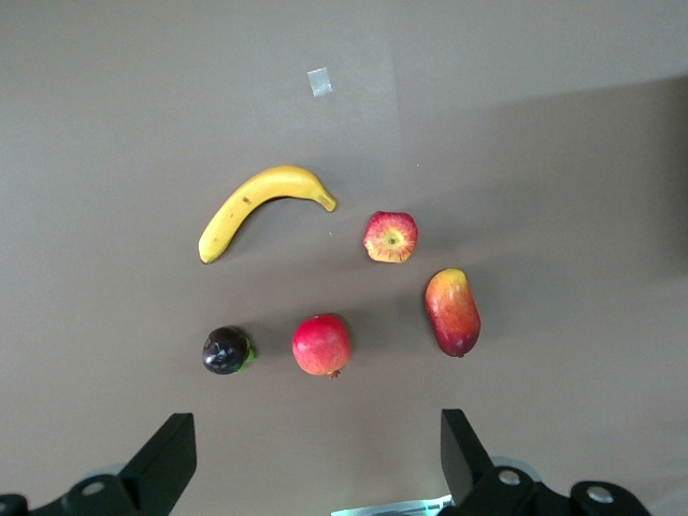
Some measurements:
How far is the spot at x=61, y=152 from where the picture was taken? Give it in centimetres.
About 52.6 centimetres
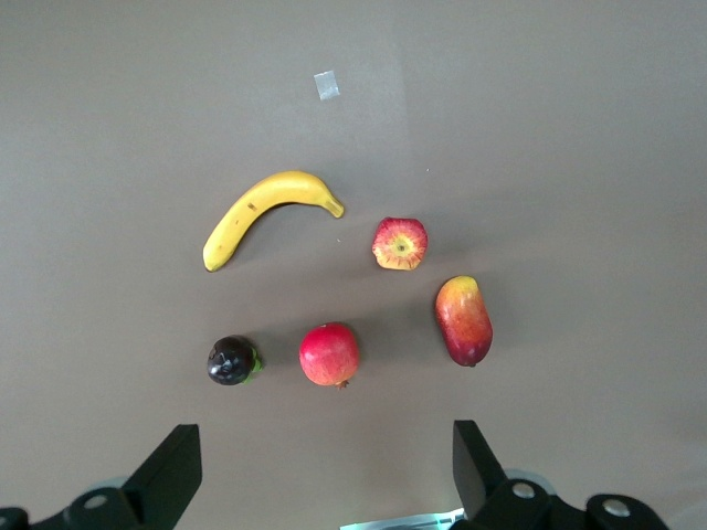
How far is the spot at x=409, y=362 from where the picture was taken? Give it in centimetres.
About 60.5 centimetres
